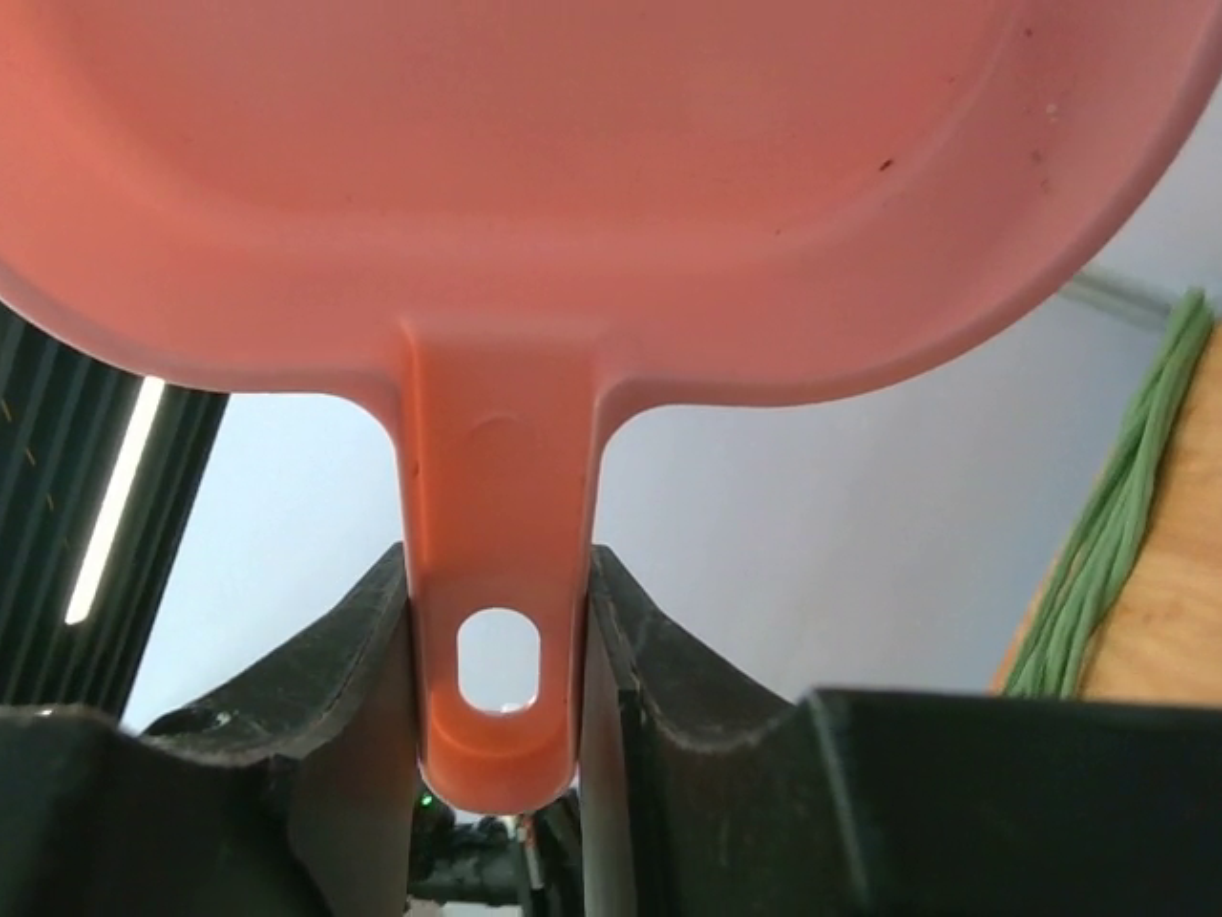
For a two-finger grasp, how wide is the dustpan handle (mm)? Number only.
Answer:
24
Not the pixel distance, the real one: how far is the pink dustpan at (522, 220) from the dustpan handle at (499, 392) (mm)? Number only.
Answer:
26
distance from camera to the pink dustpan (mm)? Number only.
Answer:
112
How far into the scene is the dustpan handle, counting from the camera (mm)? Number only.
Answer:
104
